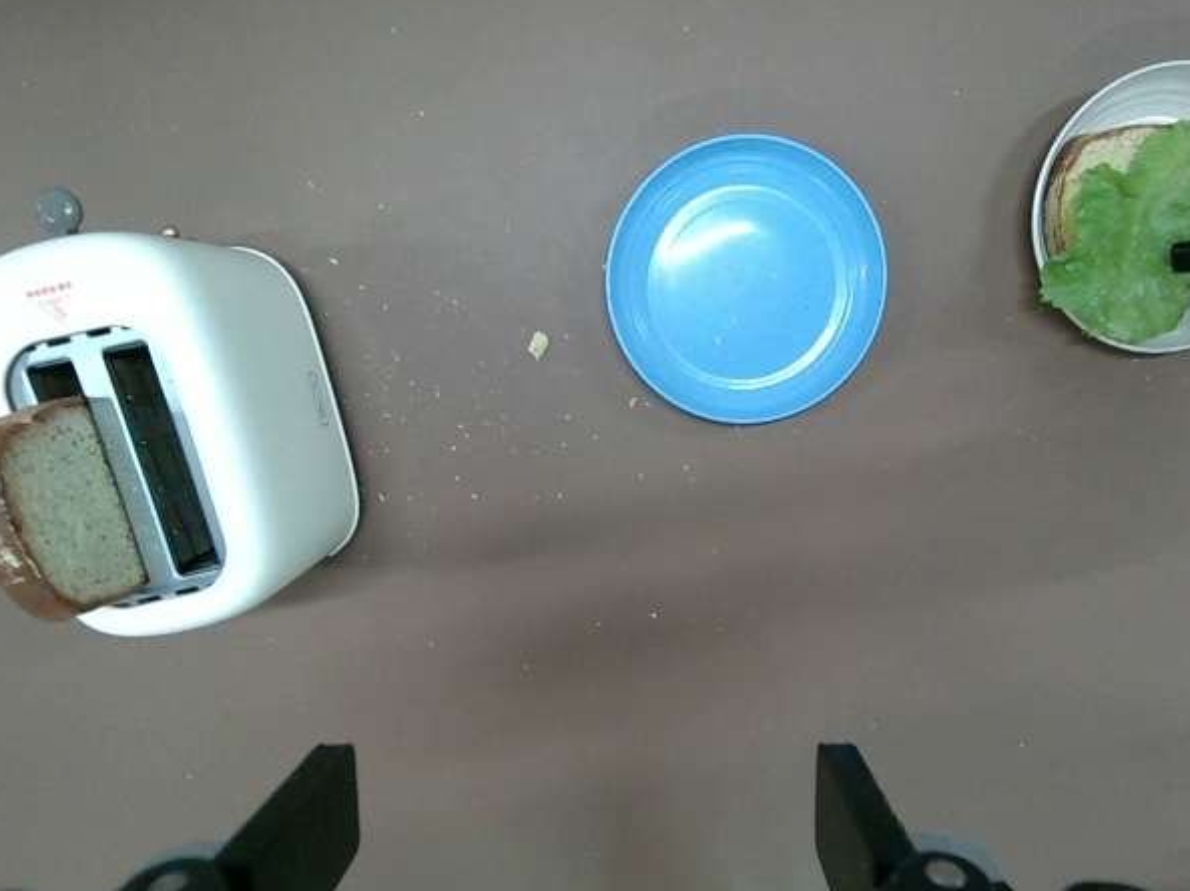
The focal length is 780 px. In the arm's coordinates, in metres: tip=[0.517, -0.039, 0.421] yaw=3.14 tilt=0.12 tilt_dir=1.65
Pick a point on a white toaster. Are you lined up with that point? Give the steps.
White toaster: at (187, 346)
Spot straight below the gripper: (619, 433)
Error right in the picture ≈ -0.224 m
Error up in the picture ≈ 0.079 m
Picture right, in the arm's axes = (cos(yaw), sin(yaw)) = (cos(3.14), sin(3.14)) = (-1.000, 0.002)
Picture up, in the arm's axes = (-sin(yaw), cos(yaw)) = (-0.002, -1.000)
Move = error right × picture right + error up × picture up = -0.224 × (-1.000, 0.002) + 0.079 × (-0.002, -1.000) = (0.224, -0.079) m
New position = tip + move = (0.517, -0.039) + (0.224, -0.079) = (0.741, -0.118) m
Length of the move = √(0.224² + (-0.079)²) = 0.238 m
Lined up (within 0.02 m)? 0.238 ≥ 0.02, so no
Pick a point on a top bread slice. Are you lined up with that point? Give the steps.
Top bread slice: at (63, 546)
Spot straight below the gripper: (619, 433)
Error right in the picture ≈ -0.269 m
Error up in the picture ≈ -0.014 m
Picture right, in the arm's axes = (cos(yaw), sin(yaw)) = (cos(3.14), sin(3.14)) = (-1.000, 0.002)
Picture up, in the arm's axes = (-sin(yaw), cos(yaw)) = (-0.002, -1.000)
Move = error right × picture right + error up × picture up = -0.269 × (-1.000, 0.002) + (-0.014) × (-0.002, -1.000) = (0.269, 0.013) m
New position = tip + move = (0.517, -0.039) + (0.269, 0.013) = (0.786, -0.026) m
Length of the move = √(0.269² + 0.013²) = 0.269 m
Lined up (within 0.02 m)? 0.269 ≥ 0.02, so no
